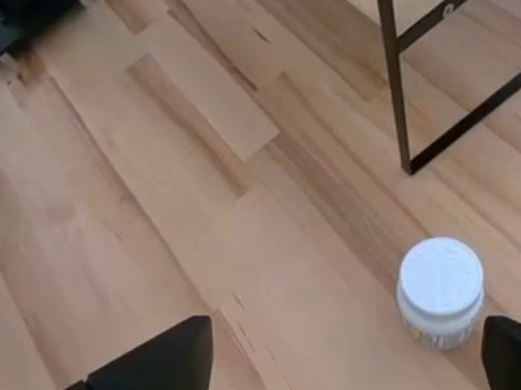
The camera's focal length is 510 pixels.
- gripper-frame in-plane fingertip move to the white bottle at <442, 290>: 61 millimetres right; 59 millimetres down.
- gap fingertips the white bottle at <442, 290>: 169 millimetres.
